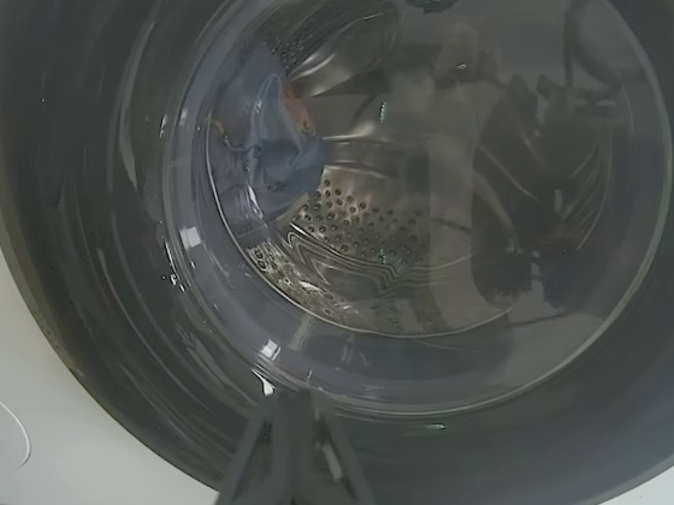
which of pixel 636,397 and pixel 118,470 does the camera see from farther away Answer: pixel 118,470
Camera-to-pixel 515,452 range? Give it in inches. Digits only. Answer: 14.7
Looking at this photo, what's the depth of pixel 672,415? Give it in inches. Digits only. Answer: 13.3
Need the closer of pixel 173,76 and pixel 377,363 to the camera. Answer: pixel 173,76
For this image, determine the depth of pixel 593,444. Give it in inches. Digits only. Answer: 14.1
